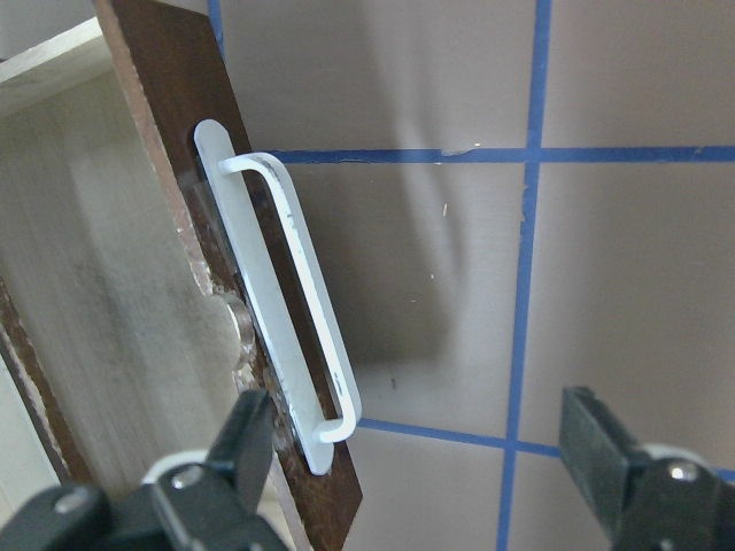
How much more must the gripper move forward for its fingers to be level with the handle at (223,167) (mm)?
123
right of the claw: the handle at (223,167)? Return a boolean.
false
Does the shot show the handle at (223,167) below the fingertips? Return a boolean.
false
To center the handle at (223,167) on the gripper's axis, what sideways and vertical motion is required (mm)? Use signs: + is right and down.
(-91, -68)
